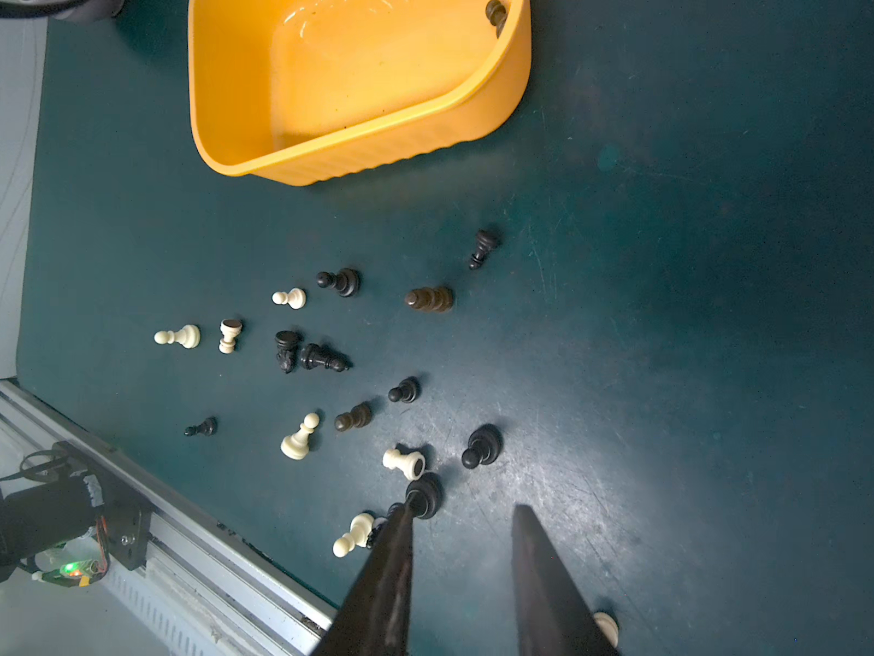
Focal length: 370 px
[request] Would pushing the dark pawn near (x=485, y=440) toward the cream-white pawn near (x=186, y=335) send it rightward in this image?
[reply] no
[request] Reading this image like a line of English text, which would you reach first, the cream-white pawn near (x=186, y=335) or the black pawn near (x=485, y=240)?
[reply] the cream-white pawn
